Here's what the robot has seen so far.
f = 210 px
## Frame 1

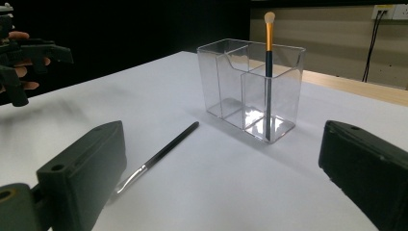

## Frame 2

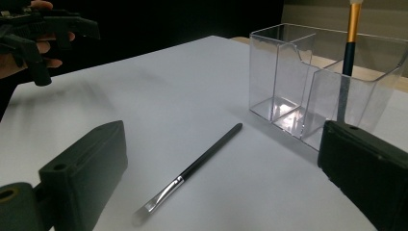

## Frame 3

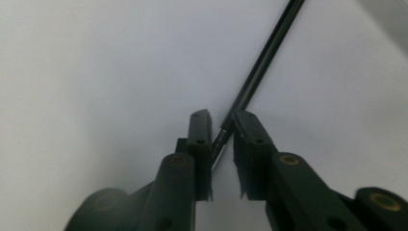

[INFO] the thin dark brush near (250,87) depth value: 113 mm
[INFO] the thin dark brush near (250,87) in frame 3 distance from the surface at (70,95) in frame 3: 104 mm
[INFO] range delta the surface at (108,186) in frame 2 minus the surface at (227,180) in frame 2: -126 mm
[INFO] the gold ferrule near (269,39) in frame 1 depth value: 250 mm
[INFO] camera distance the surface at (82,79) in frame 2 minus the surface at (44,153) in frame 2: 177 mm
